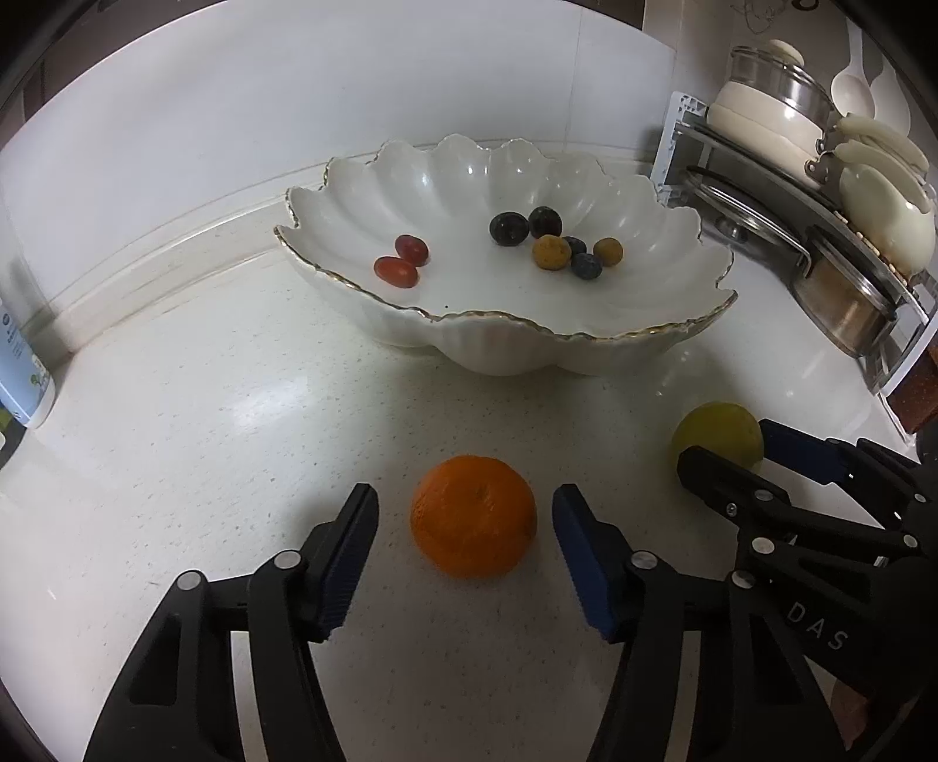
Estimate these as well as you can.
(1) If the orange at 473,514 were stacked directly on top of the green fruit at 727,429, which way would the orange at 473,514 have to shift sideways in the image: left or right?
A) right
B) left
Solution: A) right
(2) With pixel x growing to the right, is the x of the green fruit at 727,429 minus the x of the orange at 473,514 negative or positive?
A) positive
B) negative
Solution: A) positive
